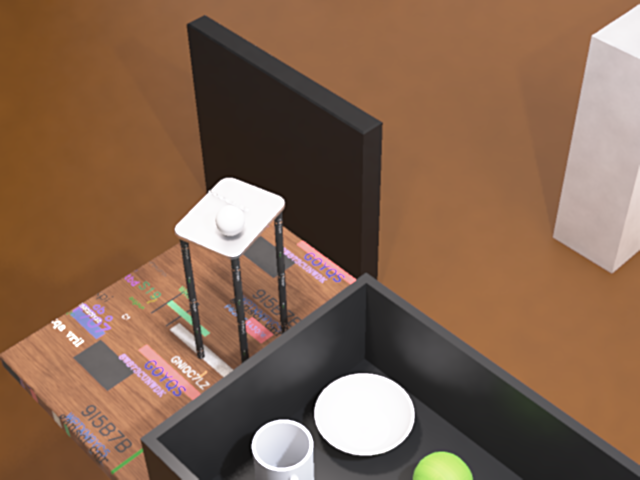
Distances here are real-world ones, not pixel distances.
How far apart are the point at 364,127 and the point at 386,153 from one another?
819 millimetres

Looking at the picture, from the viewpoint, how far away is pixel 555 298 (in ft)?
8.571

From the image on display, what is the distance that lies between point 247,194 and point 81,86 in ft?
6.481

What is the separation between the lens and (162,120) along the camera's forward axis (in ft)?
10.350

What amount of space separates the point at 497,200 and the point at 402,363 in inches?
56.57

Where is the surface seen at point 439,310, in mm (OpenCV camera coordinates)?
(294, 173, 2590)

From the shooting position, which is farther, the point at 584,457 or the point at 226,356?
the point at 226,356

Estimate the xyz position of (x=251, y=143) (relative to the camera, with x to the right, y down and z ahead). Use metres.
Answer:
(-0.167, -0.236, 2.571)

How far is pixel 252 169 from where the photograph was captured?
263.3 cm

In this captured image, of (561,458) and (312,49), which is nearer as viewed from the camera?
(561,458)

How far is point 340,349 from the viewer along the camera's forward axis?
1521 millimetres

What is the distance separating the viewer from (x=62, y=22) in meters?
3.551

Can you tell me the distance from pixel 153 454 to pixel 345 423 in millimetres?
324

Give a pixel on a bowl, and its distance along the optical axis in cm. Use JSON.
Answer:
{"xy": [364, 414], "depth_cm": 151.3}

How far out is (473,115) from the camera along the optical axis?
314.9 cm

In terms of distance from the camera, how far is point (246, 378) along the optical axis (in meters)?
1.374

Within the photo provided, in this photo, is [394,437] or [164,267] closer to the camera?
[394,437]

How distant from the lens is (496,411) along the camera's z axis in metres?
1.398
